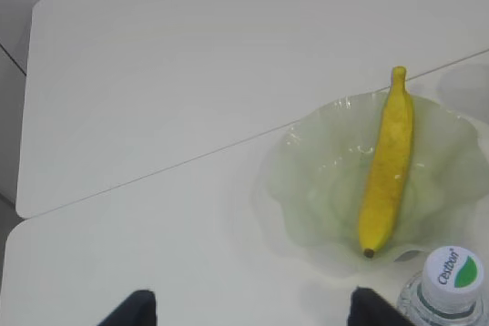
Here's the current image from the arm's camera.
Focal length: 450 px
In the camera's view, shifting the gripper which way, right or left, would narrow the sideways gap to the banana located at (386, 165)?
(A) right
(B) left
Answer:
A
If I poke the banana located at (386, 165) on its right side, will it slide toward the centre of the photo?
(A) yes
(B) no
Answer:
A
